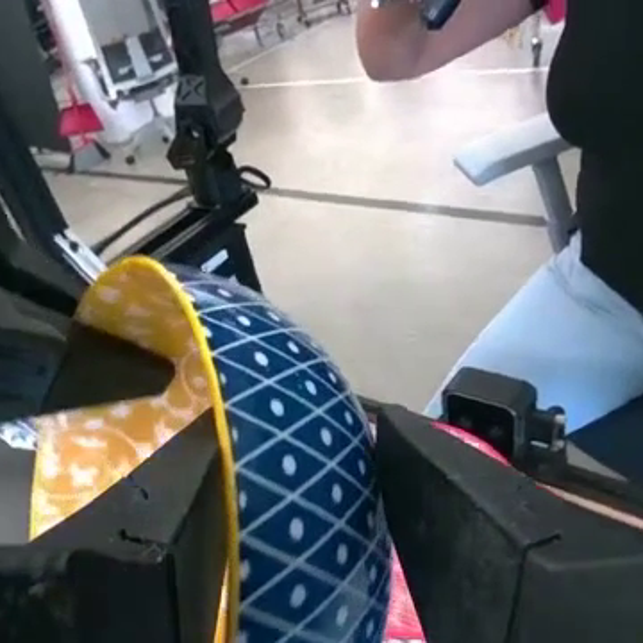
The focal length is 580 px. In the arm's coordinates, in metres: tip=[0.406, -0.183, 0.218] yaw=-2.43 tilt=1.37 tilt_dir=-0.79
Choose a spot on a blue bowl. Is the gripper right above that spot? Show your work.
Blue bowl: at (295, 456)
Going straight down, the gripper lands at: (308, 428)
Error right in the picture ≈ -0.001 m
Error up in the picture ≈ -0.016 m
Picture right, in the arm's axes = (cos(yaw), sin(yaw)) = (cos(-2.43), sin(-2.43)) = (-0.757, -0.653)
Picture up, in the arm's axes = (-sin(yaw), cos(yaw)) = (0.653, -0.757)
Move = error right × picture right + error up × picture up = -0.001 × (-0.757, -0.653) + (-0.016) × (0.653, -0.757) = (-0.010, 0.013) m
Goal = tip + move = (0.406, -0.183) + (-0.010, 0.013) = (0.396, -0.170) m
Length of the move = √((-0.010)² + 0.013²) = 0.016 m
Lined up (within 0.02 m)? 0.016 < 0.02, so yes
